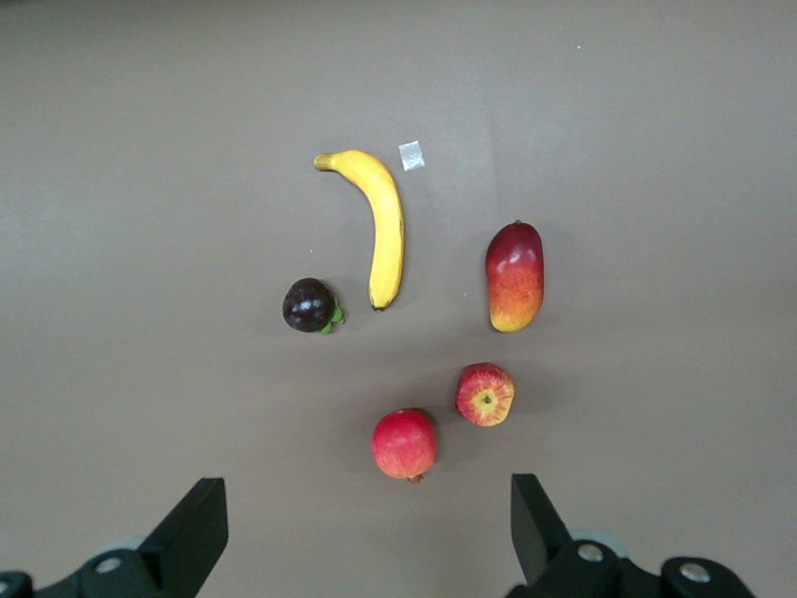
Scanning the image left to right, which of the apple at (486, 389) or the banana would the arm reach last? The apple.
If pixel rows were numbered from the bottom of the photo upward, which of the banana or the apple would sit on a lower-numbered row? The apple.
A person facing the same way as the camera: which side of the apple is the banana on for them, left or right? Left.
